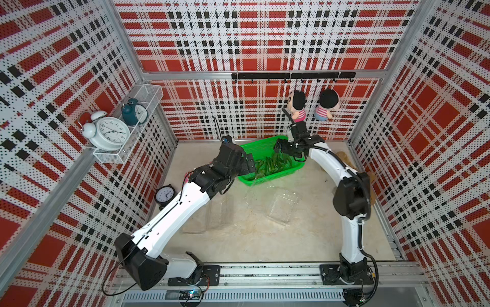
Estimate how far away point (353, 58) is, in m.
0.875
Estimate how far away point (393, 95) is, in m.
0.904
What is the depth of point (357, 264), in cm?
64.1
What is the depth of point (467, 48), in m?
0.589
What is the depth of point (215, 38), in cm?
80.9
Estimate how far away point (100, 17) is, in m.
0.696
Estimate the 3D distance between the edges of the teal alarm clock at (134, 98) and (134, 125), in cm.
11.1
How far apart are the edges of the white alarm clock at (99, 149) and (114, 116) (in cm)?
12.3
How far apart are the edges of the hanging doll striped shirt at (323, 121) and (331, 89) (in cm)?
16.4
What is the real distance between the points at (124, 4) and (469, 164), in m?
1.331
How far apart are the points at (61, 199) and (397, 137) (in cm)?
127.8
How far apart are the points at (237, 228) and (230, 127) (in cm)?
64.4
